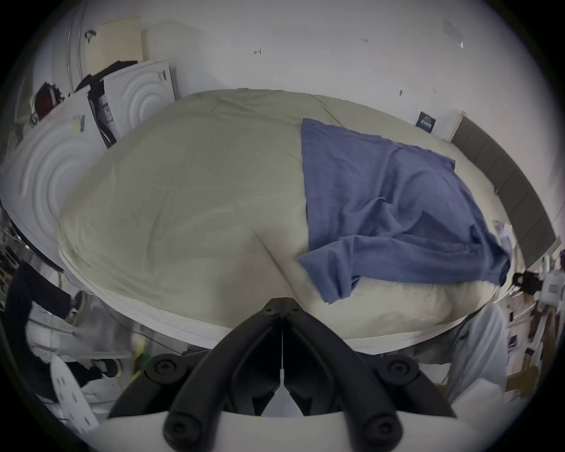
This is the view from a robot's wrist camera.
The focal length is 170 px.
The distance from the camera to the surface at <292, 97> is 59.0 centimeters.
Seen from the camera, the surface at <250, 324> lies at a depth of 7.6 centimeters.
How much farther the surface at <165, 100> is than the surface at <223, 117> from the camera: 30.7 centimeters.
